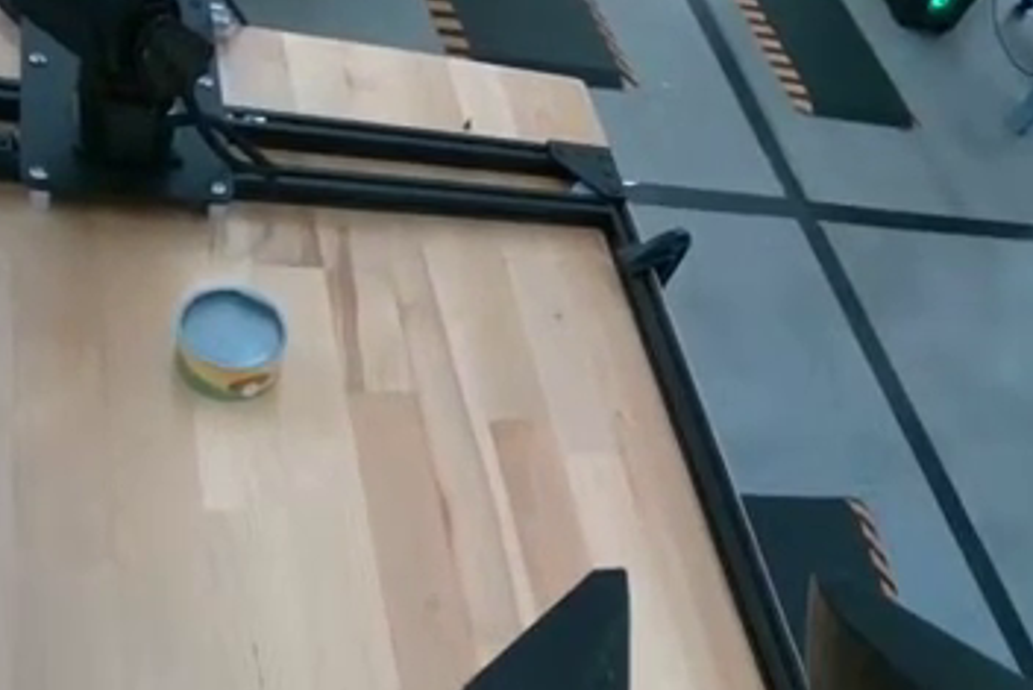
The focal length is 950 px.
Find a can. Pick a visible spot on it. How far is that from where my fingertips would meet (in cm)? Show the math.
Where the fingertips would meet: at (707, 619), depth ≈ 10.9 cm
Can: at (227, 336), depth ≈ 57.9 cm
Ahead = object depth - fingertip depth = 57.9 - 10.9 = 47.0 cm
Right of the fingertips ≈ -24.8 cm
Down from the fingertips ≈ -9.3 cm
Distance = √(ahead² + right² + down²) = √(47.0² + (-24.8)² + (-9.3)²) = 53.9 cm
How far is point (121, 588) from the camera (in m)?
0.509
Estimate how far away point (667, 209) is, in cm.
226.7
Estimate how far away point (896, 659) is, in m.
0.081
